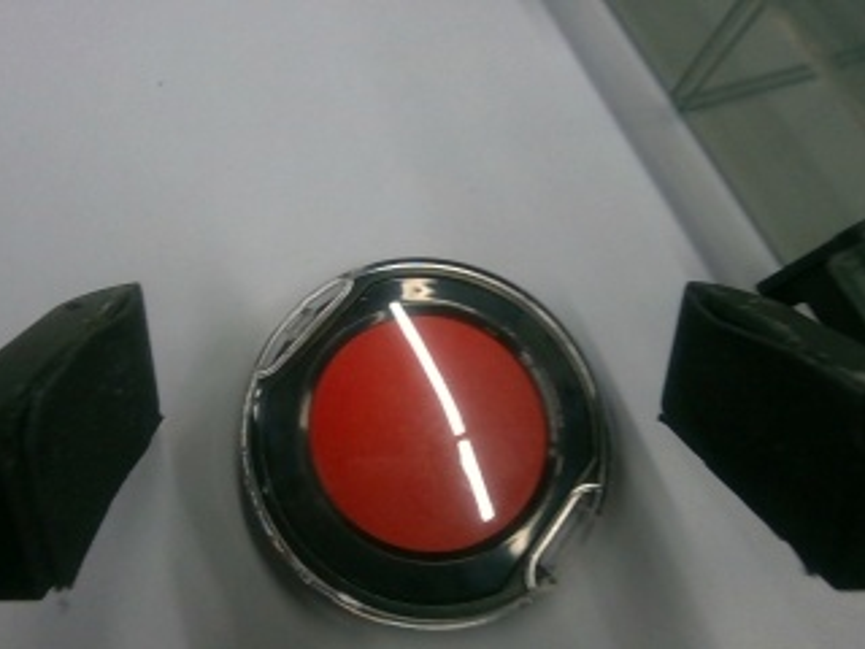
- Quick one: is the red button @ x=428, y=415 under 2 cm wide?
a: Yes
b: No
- b: No
